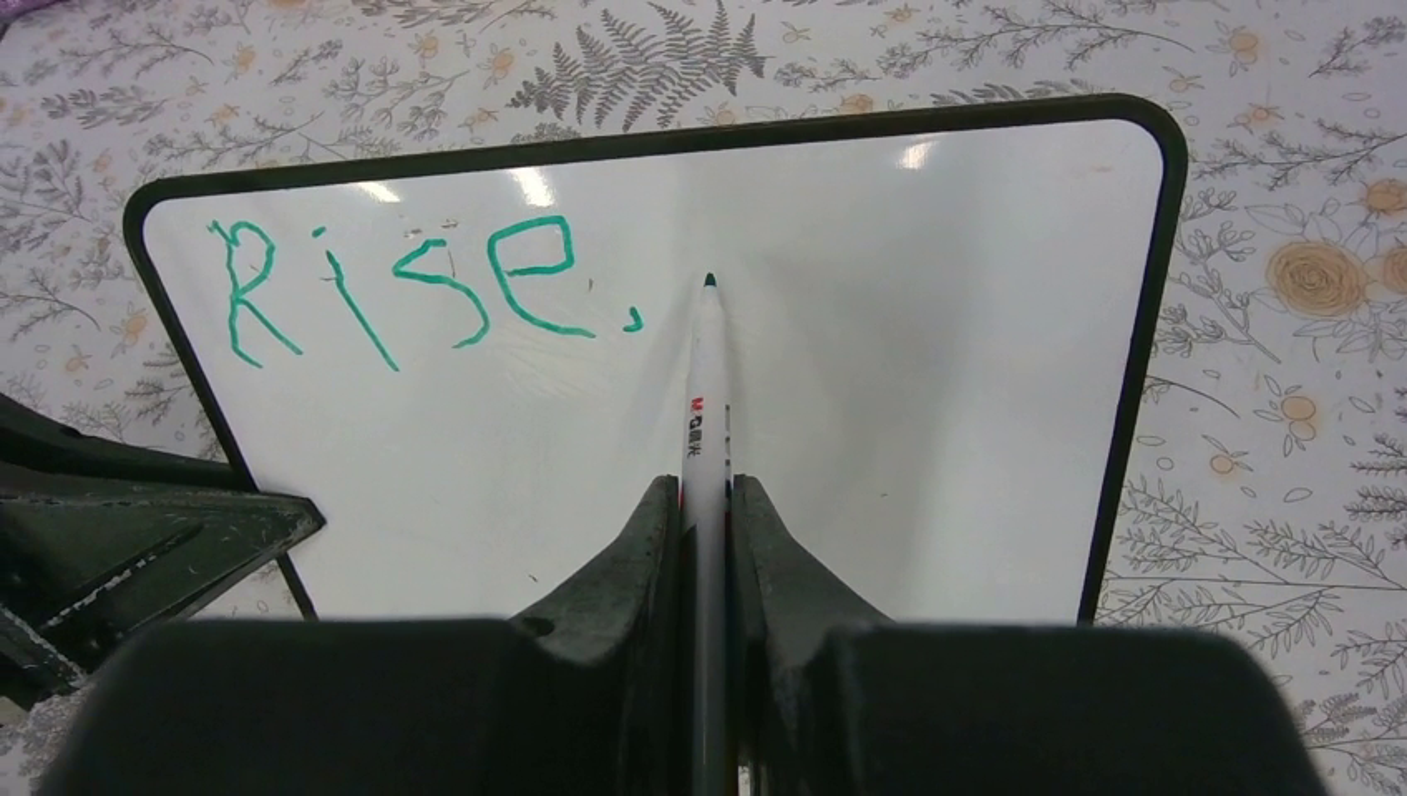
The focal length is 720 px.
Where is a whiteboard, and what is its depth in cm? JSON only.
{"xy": [432, 322], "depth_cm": 21.7}
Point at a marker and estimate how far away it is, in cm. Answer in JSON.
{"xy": [705, 490], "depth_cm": 12.9}
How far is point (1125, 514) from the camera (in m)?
0.303
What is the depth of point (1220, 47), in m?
0.370
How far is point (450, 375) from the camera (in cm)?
22.5
